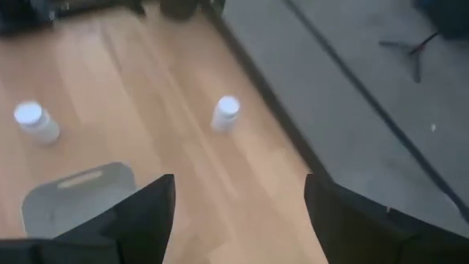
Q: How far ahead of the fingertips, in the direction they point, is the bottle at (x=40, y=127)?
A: 11.1in forward.
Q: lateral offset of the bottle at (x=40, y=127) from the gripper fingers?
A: 10.7in left to line up with the bottle at (x=40, y=127).
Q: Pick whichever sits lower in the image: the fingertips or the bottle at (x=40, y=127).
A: The fingertips are lower in the image.
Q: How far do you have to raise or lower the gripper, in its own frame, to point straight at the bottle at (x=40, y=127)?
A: The TCP, moving up or down in gripper coordinates to center on the bottle at (x=40, y=127), needs to go 2.3in down.
